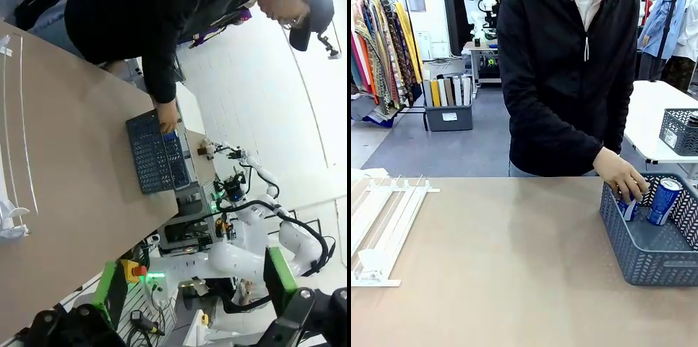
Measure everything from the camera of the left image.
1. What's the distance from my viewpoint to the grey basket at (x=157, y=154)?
approx. 34.7 inches
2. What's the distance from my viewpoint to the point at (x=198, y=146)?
approx. 112.6 inches
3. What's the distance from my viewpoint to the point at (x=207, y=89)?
approx. 145.5 inches
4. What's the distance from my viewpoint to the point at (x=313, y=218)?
approx. 132.2 inches
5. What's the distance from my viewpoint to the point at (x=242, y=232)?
approx. 111.0 inches
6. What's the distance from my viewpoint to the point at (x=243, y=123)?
approx. 140.9 inches
